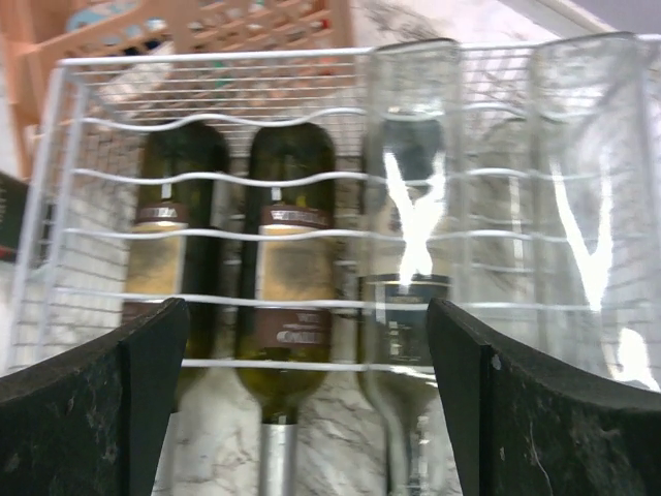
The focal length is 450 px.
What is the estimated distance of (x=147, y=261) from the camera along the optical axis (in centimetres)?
32.2

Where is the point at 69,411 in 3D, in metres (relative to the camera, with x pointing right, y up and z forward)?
(-0.047, -0.029, 0.079)

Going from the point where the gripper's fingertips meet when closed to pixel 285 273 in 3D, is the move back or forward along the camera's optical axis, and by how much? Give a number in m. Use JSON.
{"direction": "forward", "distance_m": 0.164}

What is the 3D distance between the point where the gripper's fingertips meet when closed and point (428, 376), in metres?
0.144

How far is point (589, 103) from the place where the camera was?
26.3cm

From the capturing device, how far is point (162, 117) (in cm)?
35.0

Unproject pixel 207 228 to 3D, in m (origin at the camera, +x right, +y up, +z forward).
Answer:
(-0.094, 0.014, 0.341)

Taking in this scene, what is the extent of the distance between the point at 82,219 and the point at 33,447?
0.412m

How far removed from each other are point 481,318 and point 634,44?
21.3 cm

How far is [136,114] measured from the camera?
0.343 meters

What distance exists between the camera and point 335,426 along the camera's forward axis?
1.186 ft

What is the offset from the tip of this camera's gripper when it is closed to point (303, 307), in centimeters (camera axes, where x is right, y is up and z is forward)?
(-1.2, -2.1, 16.0)

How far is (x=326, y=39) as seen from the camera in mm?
361

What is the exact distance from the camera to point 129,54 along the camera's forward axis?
40.8 centimetres

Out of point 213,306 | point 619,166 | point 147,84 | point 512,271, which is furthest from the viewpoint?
point 512,271

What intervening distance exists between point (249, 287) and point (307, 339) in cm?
5.5

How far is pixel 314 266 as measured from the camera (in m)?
0.318

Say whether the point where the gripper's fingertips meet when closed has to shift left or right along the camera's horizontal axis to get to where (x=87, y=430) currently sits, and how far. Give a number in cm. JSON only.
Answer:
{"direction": "left", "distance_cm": 3.9}

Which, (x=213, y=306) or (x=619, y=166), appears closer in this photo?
(x=619, y=166)

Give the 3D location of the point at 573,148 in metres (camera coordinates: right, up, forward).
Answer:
(0.144, 0.059, 0.266)

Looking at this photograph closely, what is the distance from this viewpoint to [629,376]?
22.2 centimetres

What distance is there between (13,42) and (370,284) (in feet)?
1.437

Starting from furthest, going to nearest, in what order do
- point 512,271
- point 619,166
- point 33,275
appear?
point 512,271 → point 33,275 → point 619,166

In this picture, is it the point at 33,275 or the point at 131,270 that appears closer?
the point at 33,275

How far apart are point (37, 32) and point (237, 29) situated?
0.222 meters

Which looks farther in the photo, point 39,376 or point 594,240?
point 594,240
